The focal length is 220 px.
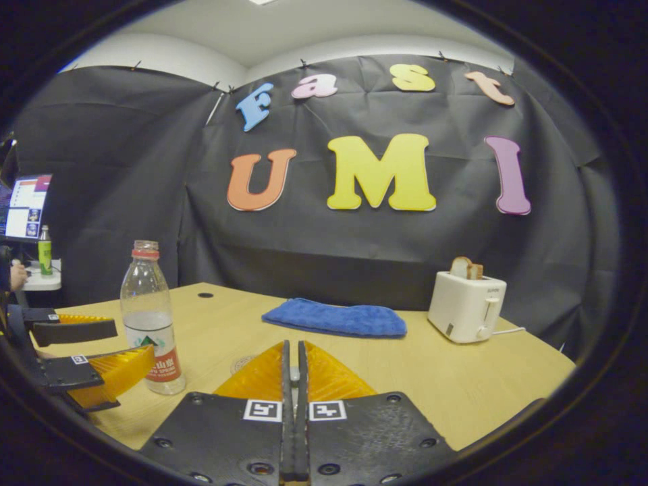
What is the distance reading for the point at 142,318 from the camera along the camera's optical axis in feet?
0.523

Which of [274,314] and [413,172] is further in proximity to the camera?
[413,172]

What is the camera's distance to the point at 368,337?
471 mm

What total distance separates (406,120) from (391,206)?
0.428m

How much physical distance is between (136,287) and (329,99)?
1.118m

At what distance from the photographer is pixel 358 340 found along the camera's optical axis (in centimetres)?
45.3

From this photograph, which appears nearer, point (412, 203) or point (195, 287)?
point (412, 203)

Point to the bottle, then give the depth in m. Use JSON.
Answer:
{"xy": [151, 337], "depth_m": 0.161}

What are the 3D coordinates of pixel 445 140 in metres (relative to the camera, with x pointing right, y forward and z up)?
(0.465, 0.657, 0.436)

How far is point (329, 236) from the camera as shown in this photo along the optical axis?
0.803 metres

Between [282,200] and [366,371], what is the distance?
0.772 meters

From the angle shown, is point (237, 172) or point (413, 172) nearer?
point (413, 172)

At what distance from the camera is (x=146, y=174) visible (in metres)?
0.825

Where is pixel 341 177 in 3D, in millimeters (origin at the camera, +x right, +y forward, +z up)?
(73, 806, 278)

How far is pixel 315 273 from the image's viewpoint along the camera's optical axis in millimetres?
817

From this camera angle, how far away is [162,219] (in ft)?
3.126

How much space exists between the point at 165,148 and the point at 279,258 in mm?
949

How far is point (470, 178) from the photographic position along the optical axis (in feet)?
2.020
